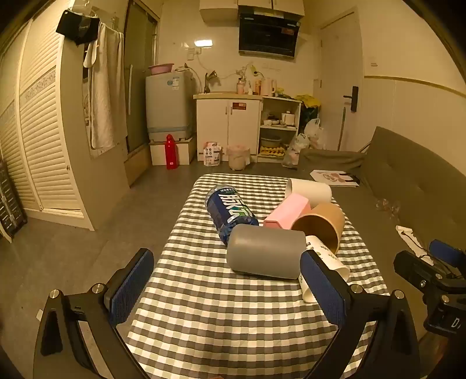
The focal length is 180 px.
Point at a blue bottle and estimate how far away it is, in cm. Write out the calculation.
Pixel: (229, 211)
Edges: (212, 221), (243, 201)
Apparent size = sqrt((243 - 212)**2 + (221 - 201)**2) = 37 px
Real size ~ 6.0 cm
Distance from the camera = focal length * real size / apparent size = 180 * 6.0 / 37 = 29.2 cm
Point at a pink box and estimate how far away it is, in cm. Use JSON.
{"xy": [287, 211], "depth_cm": 30.0}
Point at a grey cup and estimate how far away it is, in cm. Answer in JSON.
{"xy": [265, 252], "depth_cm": 21.7}
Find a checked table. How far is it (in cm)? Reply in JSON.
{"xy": [233, 306], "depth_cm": 20.4}
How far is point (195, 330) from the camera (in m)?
0.171
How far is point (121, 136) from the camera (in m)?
1.236
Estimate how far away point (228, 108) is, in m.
1.785
